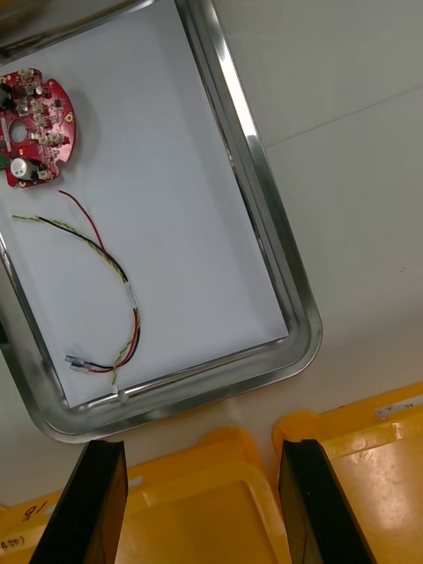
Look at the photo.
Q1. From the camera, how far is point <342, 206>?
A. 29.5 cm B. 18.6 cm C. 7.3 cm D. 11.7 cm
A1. A. 29.5 cm

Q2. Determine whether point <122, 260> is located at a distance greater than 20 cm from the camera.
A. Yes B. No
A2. A. Yes

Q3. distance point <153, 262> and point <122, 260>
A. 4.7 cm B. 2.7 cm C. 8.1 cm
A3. B. 2.7 cm

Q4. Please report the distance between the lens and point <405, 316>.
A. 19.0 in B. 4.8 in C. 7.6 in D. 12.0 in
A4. D. 12.0 in

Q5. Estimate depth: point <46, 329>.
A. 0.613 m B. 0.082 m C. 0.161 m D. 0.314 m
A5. D. 0.314 m

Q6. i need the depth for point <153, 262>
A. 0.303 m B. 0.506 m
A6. A. 0.303 m

